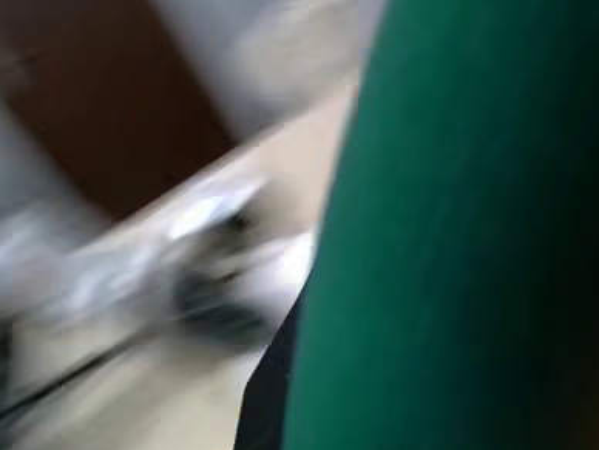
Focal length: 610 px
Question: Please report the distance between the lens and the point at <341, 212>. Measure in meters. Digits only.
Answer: 0.062

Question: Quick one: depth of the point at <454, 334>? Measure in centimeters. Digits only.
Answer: 5.6

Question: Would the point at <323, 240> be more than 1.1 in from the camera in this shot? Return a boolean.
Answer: True

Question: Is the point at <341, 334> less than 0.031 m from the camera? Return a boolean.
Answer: False

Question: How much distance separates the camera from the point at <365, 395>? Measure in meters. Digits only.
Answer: 0.058

